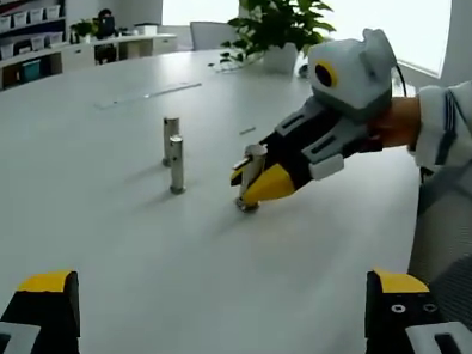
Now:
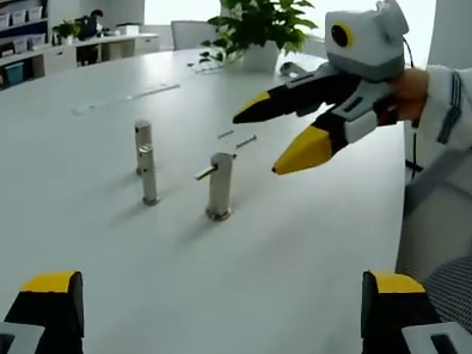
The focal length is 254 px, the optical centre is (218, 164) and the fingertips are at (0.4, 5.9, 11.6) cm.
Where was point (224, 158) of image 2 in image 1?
[257, 150]
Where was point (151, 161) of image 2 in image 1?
[181, 151]
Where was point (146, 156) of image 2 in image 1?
[177, 145]
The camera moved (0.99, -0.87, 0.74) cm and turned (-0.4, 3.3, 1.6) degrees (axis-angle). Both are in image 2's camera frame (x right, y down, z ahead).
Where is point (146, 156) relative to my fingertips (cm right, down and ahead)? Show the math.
In image 1: (177, 145)
Lens distortion: too large to triangulate
Estimated depth ≈ 22.6 cm
Right of the camera ≈ -6.6 cm
Down from the camera ≈ -0.8 cm
Offset = (right, down, depth) - fingertips = (-6.6, -0.8, 22.6) - (0.4, 5.9, 11.6) = (-7.0, -6.7, 11.0) cm
If I closed now, would that point be between the fingertips? no
